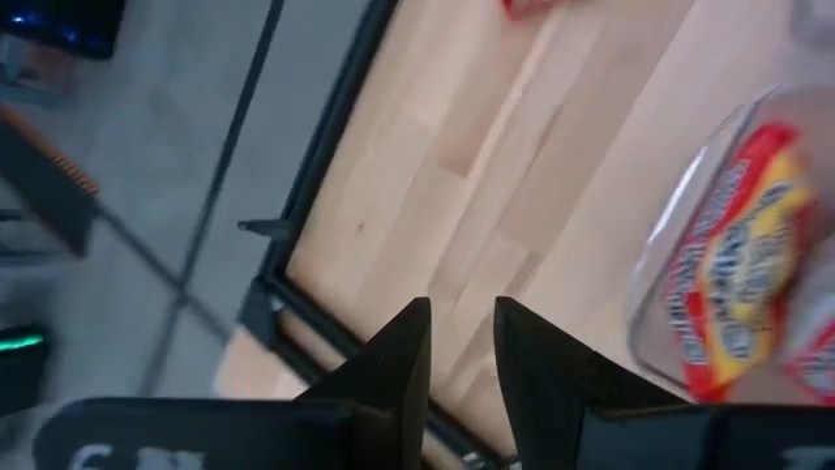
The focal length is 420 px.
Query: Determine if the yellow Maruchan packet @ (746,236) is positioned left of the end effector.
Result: No.
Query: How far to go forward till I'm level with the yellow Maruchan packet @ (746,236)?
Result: ~0.103 meters.
